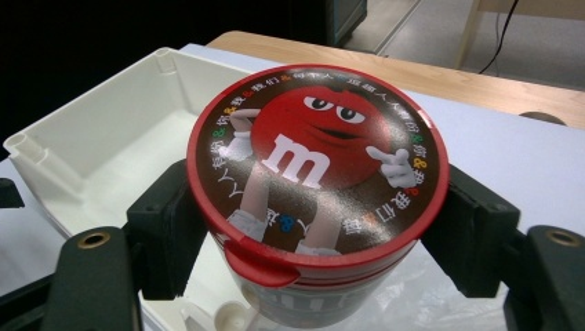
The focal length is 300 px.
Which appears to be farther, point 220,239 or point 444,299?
point 444,299

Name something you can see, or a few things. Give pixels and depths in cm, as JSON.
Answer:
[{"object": "tub", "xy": [318, 166], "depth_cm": 7.7}]

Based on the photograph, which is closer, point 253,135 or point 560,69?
point 253,135

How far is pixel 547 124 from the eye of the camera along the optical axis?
310mm

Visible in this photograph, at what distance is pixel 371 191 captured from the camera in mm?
73

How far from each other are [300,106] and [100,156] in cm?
33.3

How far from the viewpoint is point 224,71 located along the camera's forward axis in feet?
1.042

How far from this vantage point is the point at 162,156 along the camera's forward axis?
1.154 ft

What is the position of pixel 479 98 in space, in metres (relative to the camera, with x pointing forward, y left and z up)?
(0.379, -0.240, 0.086)

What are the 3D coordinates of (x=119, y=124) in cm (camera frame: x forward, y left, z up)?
(34.5, 19.9, 4.8)

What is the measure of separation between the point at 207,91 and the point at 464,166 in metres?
0.290

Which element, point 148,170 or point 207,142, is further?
point 148,170

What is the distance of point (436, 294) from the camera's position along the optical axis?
0.213 meters

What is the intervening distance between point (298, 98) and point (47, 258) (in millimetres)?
322

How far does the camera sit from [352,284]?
0.072 m

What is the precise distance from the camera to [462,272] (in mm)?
77

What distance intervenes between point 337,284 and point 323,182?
0.95 inches

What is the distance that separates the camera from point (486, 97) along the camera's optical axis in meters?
0.380
